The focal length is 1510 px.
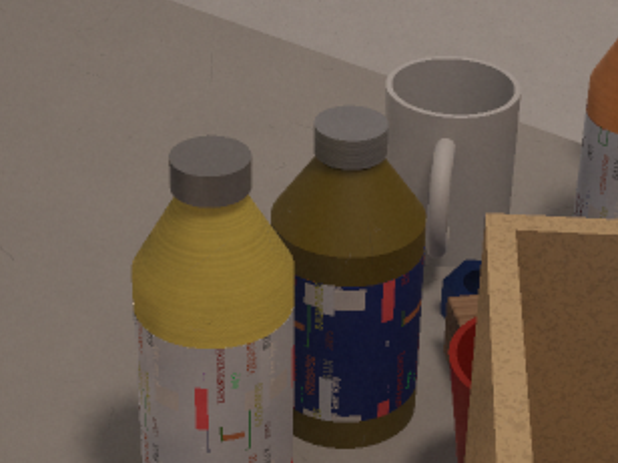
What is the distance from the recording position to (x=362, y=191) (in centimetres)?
60.5

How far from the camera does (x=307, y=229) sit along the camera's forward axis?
60.9 centimetres

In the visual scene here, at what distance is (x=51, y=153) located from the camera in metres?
0.870

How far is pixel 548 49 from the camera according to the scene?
2.620 meters

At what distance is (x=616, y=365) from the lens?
20.38 inches

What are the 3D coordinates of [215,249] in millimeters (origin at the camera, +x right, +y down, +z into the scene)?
(-34, 6, 550)

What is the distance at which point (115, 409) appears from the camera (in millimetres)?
678

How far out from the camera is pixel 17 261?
2.549ft

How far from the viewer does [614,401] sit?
52.6 centimetres

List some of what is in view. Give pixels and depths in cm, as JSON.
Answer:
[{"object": "mug", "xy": [454, 147], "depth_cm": 73.2}]
